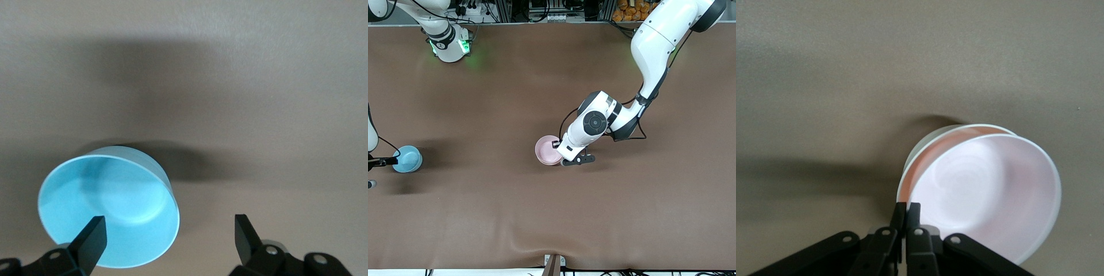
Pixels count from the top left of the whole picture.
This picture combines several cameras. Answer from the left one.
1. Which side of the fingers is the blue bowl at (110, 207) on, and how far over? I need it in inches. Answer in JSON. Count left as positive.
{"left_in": 2.7}
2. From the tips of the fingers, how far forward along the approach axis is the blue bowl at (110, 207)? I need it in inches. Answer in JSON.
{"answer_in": 2.7}
